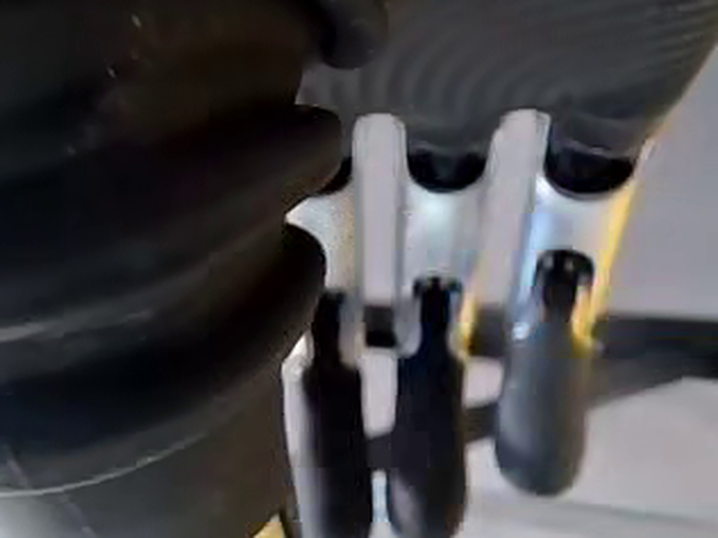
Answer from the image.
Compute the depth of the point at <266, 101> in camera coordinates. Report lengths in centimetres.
6.6 centimetres or so.

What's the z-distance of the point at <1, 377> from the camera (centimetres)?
6.5 centimetres.

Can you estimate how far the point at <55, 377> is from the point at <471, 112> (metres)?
About 0.067 metres.

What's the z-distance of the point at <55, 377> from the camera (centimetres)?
6.6 centimetres, roughly.

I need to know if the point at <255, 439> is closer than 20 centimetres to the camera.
yes

